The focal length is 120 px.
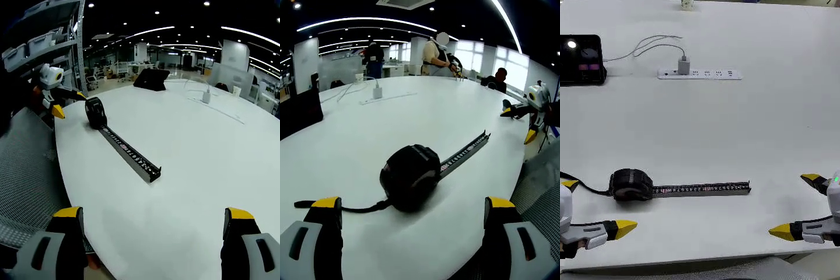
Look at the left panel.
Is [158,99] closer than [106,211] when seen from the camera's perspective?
No

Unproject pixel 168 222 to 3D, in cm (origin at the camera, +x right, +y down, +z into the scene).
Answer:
(3.7, 11.2, 13.7)

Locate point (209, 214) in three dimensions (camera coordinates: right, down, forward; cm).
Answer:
(9.9, 10.8, 13.5)

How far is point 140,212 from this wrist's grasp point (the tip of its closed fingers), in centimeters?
5.1

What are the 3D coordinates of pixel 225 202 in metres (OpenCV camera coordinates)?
(0.134, 0.098, 0.144)

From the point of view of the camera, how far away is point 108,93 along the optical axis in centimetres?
66.4

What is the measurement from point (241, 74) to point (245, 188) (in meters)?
1.166

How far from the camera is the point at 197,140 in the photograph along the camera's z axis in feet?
0.872

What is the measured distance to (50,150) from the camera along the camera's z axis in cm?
31.0

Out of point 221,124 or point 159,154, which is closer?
point 159,154

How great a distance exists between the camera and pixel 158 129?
12.13 inches

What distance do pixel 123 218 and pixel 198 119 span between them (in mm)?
333

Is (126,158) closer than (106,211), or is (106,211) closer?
(106,211)

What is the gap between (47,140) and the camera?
32.9 cm

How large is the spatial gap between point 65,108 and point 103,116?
1.339 ft

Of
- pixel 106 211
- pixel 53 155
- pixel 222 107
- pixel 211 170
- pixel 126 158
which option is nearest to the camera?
pixel 106 211

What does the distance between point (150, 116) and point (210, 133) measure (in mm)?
181

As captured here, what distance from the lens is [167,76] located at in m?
0.617

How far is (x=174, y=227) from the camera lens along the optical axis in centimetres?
13.0

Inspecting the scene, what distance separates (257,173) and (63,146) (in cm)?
48.3

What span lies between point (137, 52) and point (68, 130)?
594.6 centimetres

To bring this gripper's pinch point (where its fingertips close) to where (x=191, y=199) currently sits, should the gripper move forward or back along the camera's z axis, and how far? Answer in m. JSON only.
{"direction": "forward", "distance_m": 0.040}

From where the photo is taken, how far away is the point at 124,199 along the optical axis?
17.2cm

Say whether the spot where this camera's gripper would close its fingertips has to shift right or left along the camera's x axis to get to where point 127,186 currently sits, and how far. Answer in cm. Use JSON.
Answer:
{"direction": "left", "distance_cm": 3.9}

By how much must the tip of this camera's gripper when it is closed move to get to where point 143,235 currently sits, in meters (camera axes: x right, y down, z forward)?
(-0.016, 0.054, 0.006)

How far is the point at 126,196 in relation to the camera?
0.577 ft

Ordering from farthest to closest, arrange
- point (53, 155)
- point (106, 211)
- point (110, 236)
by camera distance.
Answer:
point (53, 155), point (106, 211), point (110, 236)
